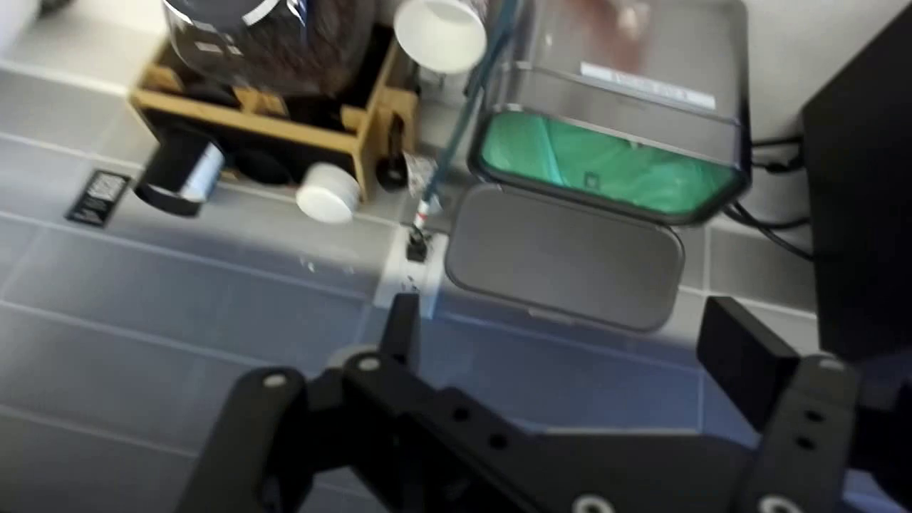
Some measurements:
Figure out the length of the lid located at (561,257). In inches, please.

9.0 inches.

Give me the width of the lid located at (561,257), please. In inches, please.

4.5 inches.

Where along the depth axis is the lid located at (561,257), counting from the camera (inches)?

20.2 inches.

